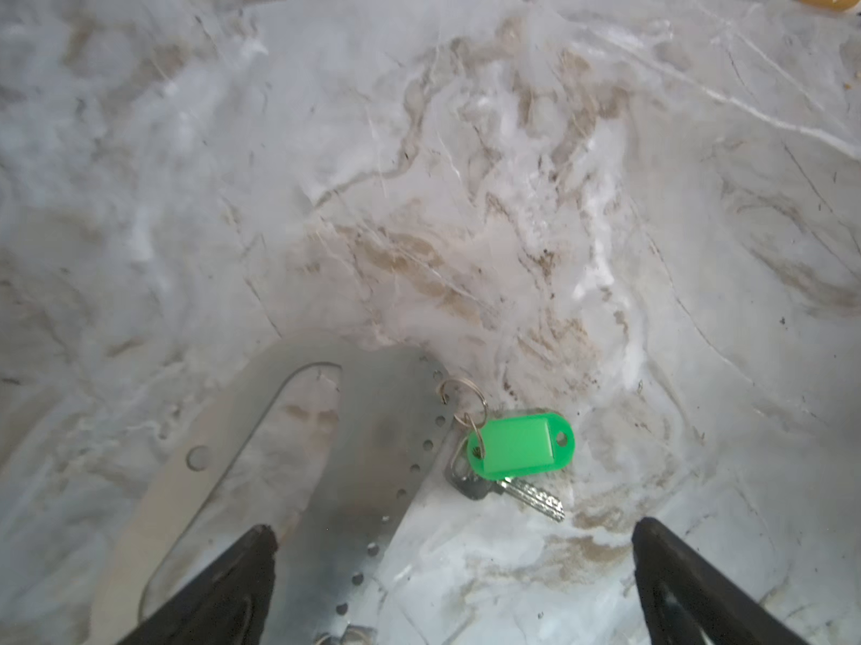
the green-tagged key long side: 4.8 centimeters
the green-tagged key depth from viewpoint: 15.1 centimeters
